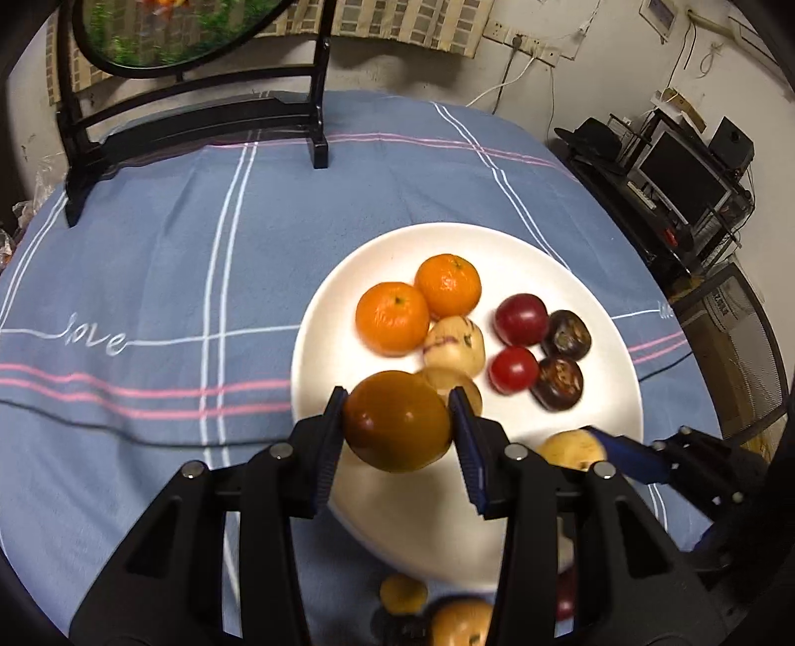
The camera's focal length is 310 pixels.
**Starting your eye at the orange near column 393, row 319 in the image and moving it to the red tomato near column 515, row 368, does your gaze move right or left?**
Right

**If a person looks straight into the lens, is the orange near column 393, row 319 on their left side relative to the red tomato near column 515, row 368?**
No

